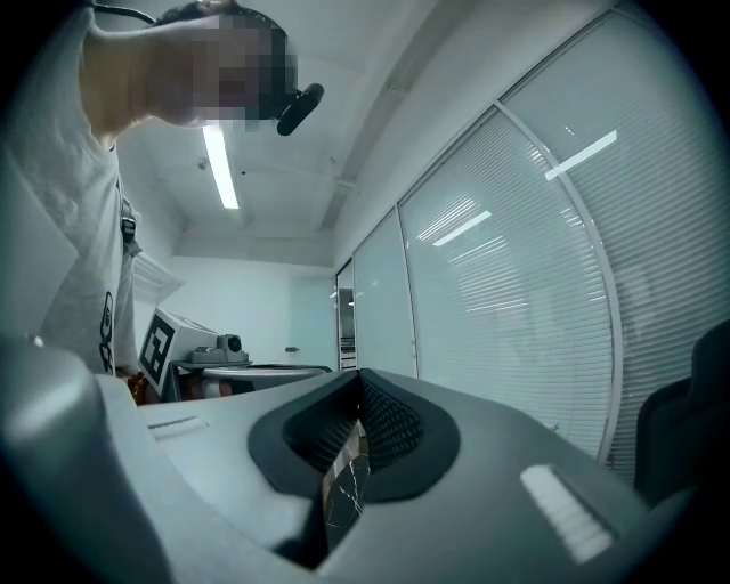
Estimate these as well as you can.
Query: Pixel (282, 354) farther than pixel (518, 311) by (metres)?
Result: Subtracting the depth of pixel (518, 311) from that of pixel (282, 354) gives 1.97 meters.
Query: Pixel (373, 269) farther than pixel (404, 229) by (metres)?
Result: Subtracting the depth of pixel (404, 229) from that of pixel (373, 269) gives 0.44 meters.
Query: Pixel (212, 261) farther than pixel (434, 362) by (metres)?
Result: Subtracting the depth of pixel (434, 362) from that of pixel (212, 261) gives 1.42 meters.
